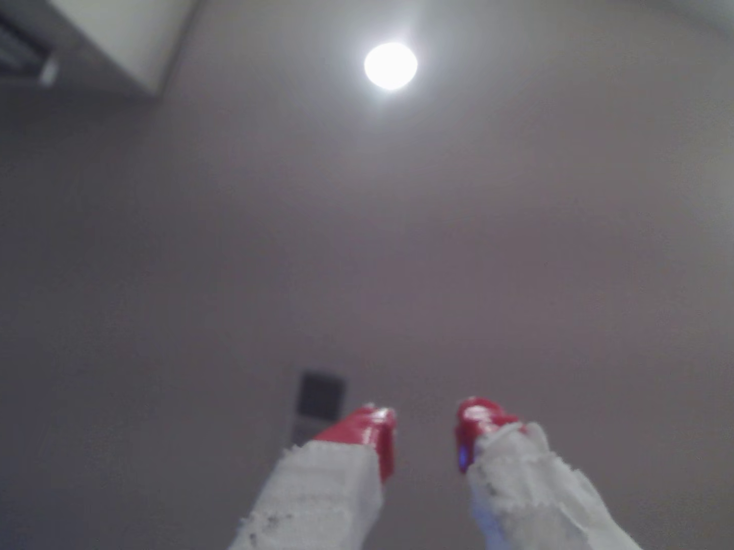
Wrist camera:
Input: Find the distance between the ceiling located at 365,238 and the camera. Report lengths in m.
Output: 1.64 meters
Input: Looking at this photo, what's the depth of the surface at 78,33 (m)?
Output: 1.26 meters
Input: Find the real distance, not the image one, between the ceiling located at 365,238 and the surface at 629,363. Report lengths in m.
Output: 0.79 meters
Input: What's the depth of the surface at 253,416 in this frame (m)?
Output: 1.63 meters
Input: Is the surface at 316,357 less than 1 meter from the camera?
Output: no
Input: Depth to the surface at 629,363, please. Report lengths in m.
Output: 1.58 meters
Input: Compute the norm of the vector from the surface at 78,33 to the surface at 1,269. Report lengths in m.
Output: 0.88 meters
